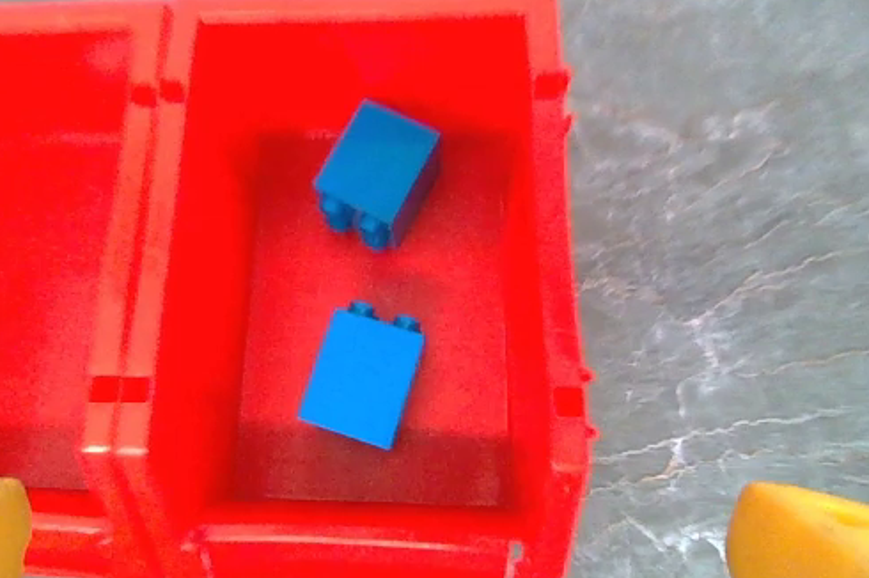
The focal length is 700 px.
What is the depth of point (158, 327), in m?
0.187
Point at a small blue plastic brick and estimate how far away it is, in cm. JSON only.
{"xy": [378, 172], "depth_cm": 24.3}
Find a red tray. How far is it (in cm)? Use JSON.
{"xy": [78, 273], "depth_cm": 27.7}
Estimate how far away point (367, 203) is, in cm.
24.0
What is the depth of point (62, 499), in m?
0.228
